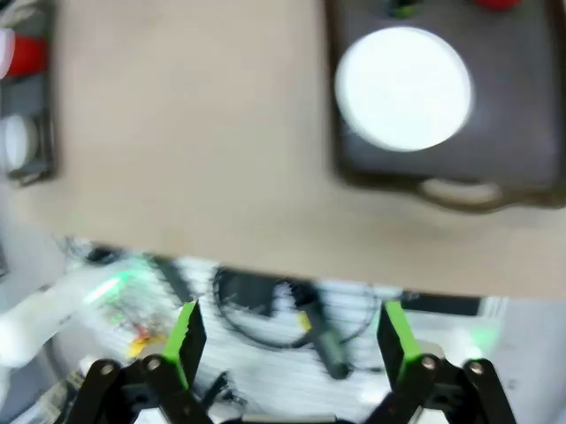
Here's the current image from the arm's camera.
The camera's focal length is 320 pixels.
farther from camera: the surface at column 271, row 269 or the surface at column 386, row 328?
The surface at column 271, row 269
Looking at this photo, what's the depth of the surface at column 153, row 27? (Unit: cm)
About 36.7cm
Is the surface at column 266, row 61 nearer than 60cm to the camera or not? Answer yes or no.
Yes
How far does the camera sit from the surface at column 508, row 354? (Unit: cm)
About 58.1cm
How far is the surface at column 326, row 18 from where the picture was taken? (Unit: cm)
About 28.3cm
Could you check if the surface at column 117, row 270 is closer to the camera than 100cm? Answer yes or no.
Yes
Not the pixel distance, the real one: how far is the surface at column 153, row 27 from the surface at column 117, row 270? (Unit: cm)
About 58.9cm
